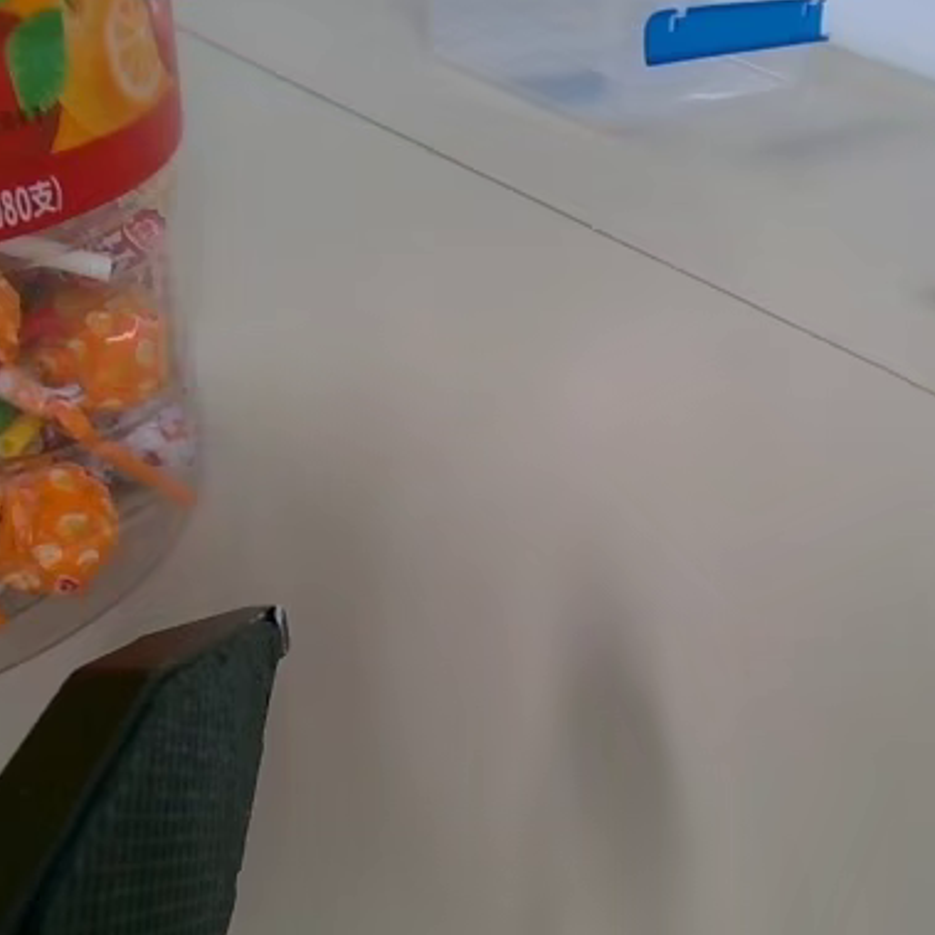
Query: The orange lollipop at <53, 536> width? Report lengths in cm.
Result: about 2.4 centimetres
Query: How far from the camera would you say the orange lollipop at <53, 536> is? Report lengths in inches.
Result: about 6.7 inches
